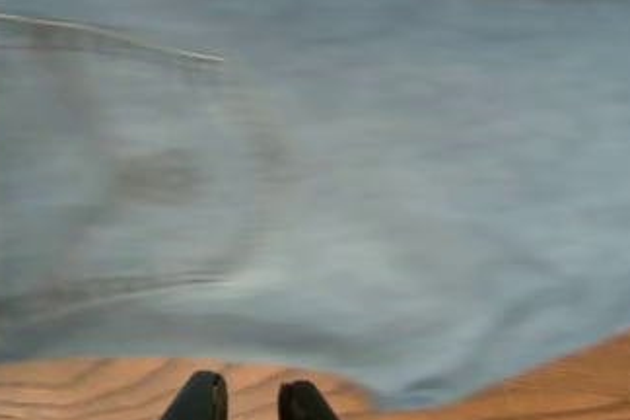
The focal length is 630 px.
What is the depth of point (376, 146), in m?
0.340
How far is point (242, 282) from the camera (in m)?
0.328
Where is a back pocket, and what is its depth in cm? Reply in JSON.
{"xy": [113, 142], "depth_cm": 30.6}
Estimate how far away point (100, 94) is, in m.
0.303
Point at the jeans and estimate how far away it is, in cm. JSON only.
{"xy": [70, 111], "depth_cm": 30.0}
